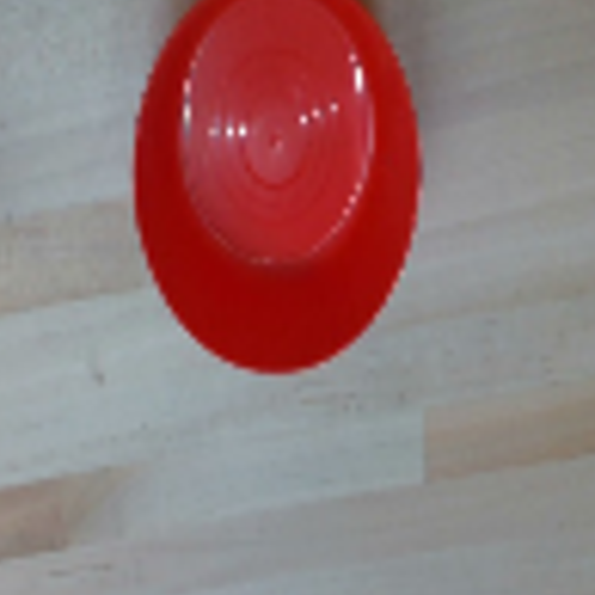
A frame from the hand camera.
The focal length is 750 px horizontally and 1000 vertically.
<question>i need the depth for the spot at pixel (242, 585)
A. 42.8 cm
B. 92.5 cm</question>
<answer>A</answer>
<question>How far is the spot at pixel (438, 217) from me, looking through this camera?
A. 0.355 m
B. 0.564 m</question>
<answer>A</answer>
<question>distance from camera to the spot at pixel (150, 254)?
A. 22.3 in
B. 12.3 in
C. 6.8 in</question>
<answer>B</answer>
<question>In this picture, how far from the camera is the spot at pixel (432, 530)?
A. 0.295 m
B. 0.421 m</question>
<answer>B</answer>
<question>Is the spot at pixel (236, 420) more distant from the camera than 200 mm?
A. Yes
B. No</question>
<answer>A</answer>
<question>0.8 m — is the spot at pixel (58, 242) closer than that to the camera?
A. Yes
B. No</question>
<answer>A</answer>
